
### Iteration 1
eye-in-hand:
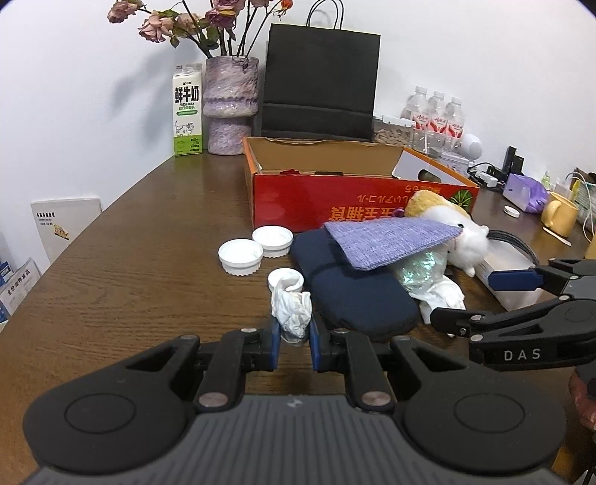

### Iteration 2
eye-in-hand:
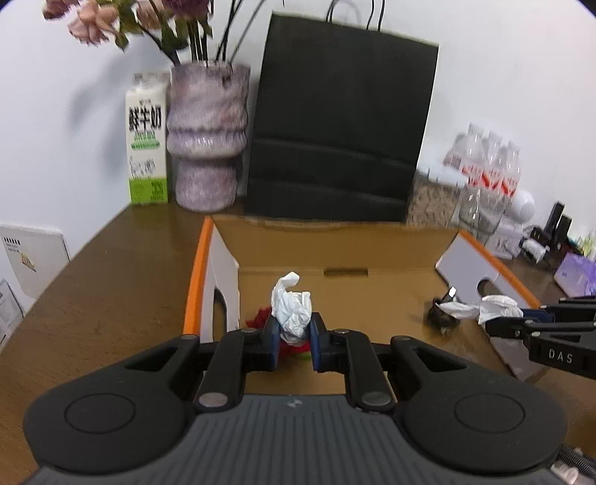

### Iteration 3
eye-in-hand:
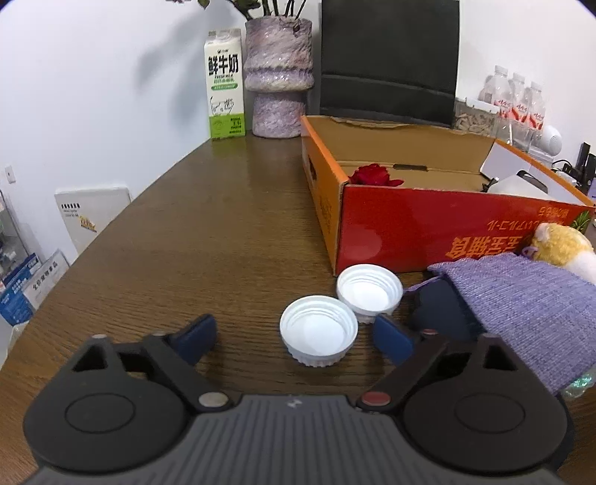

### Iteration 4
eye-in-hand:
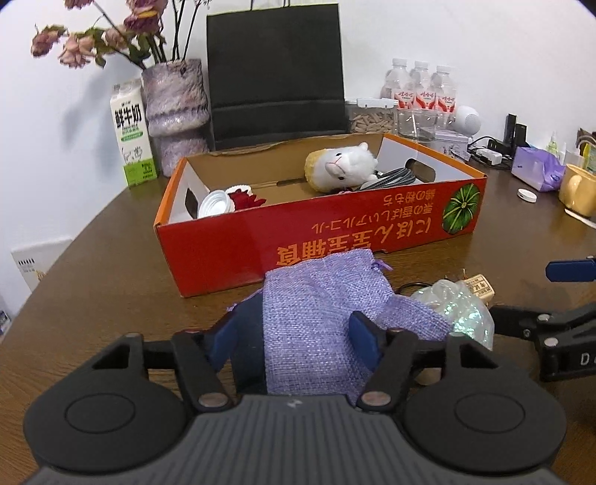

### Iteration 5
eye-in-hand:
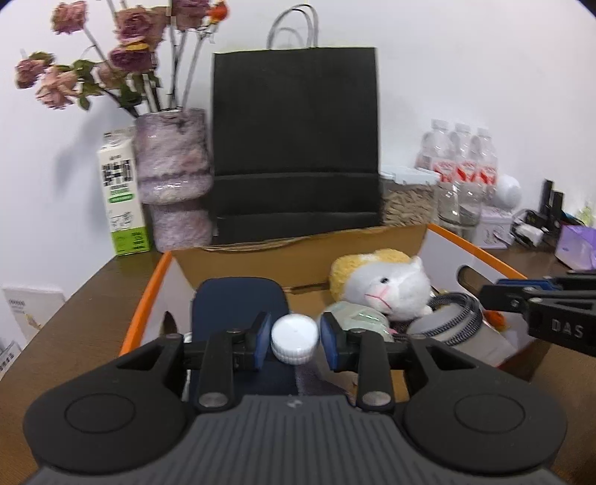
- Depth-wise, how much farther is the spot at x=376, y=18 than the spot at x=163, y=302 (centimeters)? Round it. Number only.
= 17
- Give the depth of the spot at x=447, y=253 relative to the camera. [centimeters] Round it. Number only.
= 30
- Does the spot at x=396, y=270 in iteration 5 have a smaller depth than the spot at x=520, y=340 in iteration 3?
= Nope.
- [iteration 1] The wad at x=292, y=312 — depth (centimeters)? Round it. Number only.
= 13
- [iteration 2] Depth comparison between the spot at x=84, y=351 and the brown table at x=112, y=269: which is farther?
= brown table at x=112, y=269
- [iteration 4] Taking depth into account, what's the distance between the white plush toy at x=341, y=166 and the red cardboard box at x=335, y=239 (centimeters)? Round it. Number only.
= 11
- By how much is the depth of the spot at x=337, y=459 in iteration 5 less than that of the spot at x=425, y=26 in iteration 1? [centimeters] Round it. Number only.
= 48
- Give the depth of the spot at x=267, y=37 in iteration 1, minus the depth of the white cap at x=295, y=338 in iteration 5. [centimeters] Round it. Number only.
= 42
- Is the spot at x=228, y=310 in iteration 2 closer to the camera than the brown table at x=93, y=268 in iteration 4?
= Yep.
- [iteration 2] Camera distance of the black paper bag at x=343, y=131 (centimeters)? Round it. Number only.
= 37
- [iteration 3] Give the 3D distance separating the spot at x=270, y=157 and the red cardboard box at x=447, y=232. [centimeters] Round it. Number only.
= 30
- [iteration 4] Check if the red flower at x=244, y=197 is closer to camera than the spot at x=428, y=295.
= Nope.
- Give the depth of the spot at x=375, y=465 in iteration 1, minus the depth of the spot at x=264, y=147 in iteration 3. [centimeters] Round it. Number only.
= -41
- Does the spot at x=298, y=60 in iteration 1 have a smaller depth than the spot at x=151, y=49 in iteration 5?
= Nope.
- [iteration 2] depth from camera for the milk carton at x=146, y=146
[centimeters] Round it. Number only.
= 39
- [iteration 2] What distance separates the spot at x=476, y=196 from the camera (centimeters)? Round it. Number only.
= 43
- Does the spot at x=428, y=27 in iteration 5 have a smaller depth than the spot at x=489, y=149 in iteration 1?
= Yep.
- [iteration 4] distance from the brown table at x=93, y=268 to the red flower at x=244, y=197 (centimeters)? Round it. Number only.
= 21
